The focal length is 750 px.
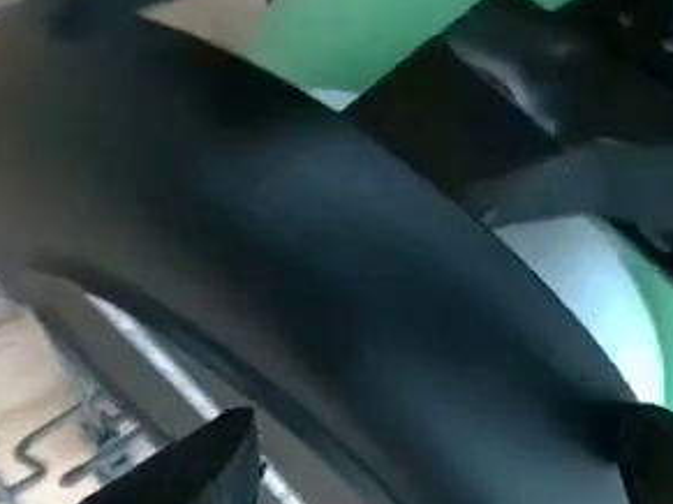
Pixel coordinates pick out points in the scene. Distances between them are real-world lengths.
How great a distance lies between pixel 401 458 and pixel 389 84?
63 mm

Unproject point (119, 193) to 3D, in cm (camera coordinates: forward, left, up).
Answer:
(11.5, 3.3, 0.9)

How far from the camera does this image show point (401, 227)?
0.343 feet

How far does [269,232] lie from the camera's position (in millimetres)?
105

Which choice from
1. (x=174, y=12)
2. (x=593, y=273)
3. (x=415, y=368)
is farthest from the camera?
(x=174, y=12)

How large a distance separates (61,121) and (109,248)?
0.022 metres

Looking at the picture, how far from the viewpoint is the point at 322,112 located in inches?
4.35

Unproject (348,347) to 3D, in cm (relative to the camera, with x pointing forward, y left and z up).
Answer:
(10.3, -0.2, -1.3)

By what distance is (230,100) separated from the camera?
111 mm

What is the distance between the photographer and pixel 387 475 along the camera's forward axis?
0.107 metres

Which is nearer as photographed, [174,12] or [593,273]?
[593,273]

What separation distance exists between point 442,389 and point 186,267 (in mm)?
41

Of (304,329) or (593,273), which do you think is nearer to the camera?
(304,329)

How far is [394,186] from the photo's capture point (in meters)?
0.106

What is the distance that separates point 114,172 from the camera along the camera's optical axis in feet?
0.378

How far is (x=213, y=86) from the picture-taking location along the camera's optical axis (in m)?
0.112

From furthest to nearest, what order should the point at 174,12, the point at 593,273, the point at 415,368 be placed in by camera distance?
the point at 174,12, the point at 593,273, the point at 415,368

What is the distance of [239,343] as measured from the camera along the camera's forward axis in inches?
4.33

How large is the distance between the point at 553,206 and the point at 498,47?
0.099 ft

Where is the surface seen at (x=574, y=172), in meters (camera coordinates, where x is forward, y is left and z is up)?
(0.117, -0.037, 0.012)

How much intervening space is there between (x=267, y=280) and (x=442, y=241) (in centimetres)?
2.5

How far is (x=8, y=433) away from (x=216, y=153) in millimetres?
241
